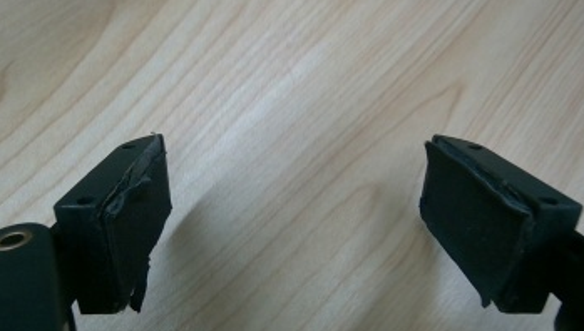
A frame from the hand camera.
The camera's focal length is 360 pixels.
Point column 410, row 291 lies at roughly 9.9cm from the camera.
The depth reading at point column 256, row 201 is 10.9cm.
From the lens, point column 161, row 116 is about 12.2cm away.
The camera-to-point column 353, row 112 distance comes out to 12.3cm.
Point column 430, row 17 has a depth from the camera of 14.1cm.
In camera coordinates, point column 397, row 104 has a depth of 12.4cm.
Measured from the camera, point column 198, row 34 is 13.7cm away.
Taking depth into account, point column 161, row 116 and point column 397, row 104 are 8.0cm apart.
